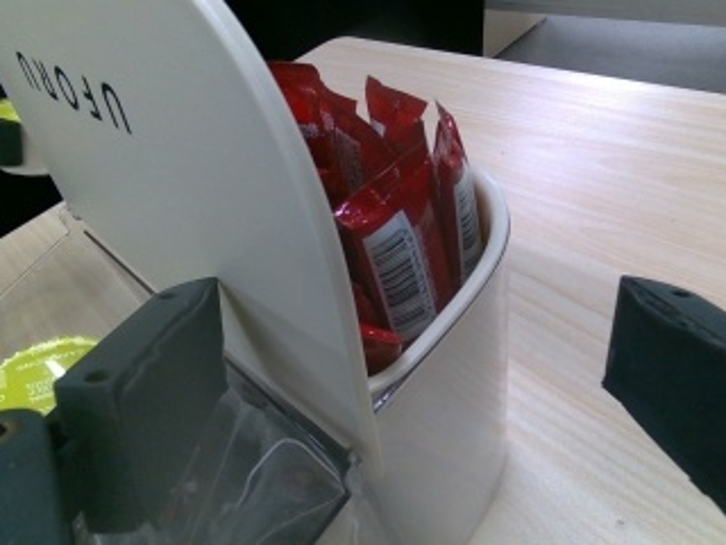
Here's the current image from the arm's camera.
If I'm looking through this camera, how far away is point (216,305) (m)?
0.09 m.

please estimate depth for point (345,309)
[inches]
3 in.

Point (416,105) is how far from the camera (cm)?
12 cm.

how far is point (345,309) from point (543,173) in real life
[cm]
30 cm.

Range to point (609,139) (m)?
0.35 m.

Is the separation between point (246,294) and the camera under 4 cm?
No.

